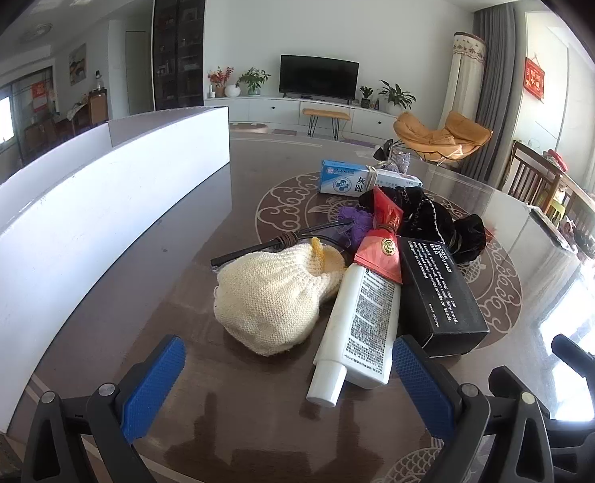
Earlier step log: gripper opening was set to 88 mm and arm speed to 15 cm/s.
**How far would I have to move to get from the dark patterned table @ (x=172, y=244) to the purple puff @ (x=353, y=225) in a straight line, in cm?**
17.8 cm

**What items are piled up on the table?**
Cream knitted pouch, white tube, black box, blue and white box, red packet, purple puff, black fabric item

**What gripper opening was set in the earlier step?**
The gripper opening was set to 88 mm.

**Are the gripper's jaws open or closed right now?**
The gripper is open, with its two blue pads spread wide apart.

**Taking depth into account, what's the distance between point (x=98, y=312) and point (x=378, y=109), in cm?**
308.9 cm

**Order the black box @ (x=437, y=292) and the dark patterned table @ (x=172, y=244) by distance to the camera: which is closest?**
the black box

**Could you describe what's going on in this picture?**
A gripper with blue pads is reaching toward a small pile of items on a glossy brown table, including a knitted pouch, a white tube and some boxes. A curved white panel runs along the left side. Behind it is a bright living room with a television, plants and a tan leather chair.

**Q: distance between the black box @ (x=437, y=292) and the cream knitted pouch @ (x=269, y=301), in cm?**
11.7 cm

